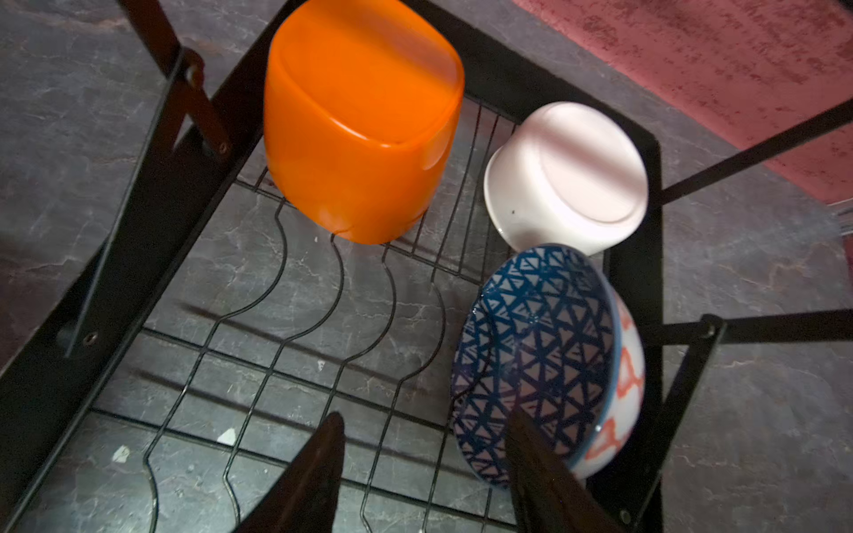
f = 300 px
Which way across the photo must the blue-patterned bowl located at (540, 343) be dragged so that it reaches the plain orange rounded-square bowl located at (365, 76)? Answer right or left. left
With the blue-patterned bowl located at (540, 343) as the fixed target, is the plain orange rounded-square bowl located at (365, 76) moved down or up in the image? down
To end up at the blue-patterned bowl located at (540, 343), does the plain orange rounded-square bowl located at (365, 76) have to move farther from the camera or closer to it? farther
